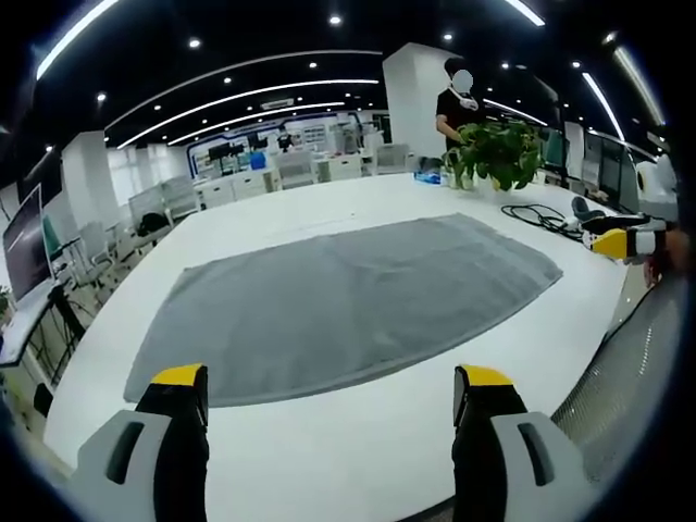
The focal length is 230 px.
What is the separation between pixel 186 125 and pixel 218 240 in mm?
7023

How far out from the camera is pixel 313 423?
16.4 centimetres

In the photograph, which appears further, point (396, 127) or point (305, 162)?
point (396, 127)

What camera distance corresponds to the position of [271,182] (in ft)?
8.96

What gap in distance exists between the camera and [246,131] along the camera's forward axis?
17.300 ft

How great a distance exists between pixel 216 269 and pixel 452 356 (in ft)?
1.45

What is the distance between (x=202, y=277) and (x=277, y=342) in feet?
0.86

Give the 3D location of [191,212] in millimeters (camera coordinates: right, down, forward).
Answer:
(-1866, -662, 2399)

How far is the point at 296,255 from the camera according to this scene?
17.42 inches

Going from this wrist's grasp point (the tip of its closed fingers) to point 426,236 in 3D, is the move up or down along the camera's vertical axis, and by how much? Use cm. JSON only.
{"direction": "up", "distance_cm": 11.2}

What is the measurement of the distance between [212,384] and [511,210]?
850mm

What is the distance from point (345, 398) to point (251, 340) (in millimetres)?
136

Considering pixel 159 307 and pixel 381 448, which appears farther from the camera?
pixel 159 307

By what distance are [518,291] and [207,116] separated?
7307 millimetres

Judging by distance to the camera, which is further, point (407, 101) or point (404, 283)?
point (407, 101)

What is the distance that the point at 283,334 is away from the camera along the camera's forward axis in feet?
0.87

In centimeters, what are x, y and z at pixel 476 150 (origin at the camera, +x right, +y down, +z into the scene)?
(45.7, -38.6, 60.6)

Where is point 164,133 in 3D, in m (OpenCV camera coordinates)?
(-5.164, -3.875, 4.399)

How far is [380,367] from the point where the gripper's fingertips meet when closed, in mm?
109

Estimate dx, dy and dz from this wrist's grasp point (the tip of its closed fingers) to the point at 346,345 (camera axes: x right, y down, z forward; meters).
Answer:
(0.008, 0.036, 0.117)

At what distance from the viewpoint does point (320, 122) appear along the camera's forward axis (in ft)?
17.66

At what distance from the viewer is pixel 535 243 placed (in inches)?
15.33

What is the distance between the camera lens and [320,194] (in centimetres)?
90.7

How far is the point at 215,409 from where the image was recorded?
0.17 metres

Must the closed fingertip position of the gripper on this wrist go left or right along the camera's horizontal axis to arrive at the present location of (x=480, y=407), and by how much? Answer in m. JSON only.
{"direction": "right", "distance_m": 0.055}

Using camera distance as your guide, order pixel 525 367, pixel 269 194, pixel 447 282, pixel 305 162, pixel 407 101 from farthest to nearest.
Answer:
pixel 407 101, pixel 305 162, pixel 269 194, pixel 447 282, pixel 525 367

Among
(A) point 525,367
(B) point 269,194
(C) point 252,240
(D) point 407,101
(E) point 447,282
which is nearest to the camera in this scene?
(A) point 525,367
